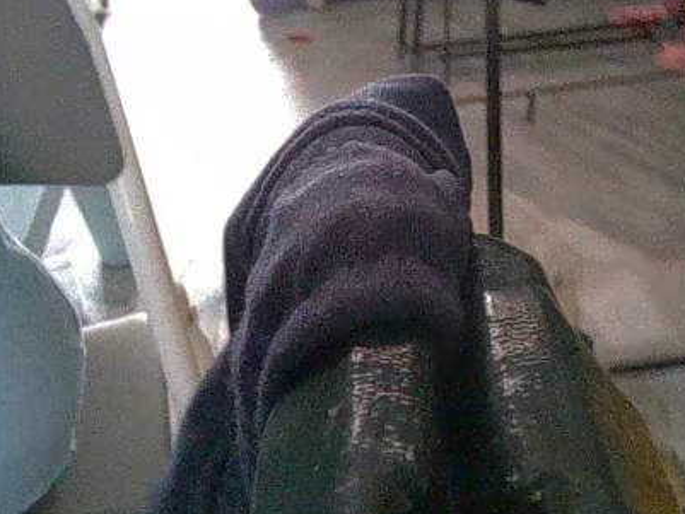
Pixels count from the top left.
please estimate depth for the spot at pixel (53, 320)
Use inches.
15.1 inches, roughly.
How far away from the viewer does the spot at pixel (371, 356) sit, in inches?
2.4 inches, roughly.
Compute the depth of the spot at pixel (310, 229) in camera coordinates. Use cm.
7.2 centimetres, roughly.
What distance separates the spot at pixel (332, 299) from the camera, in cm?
About 6.4 centimetres from the camera.
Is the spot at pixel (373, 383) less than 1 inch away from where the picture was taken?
no
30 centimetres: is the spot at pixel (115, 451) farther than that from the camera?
yes
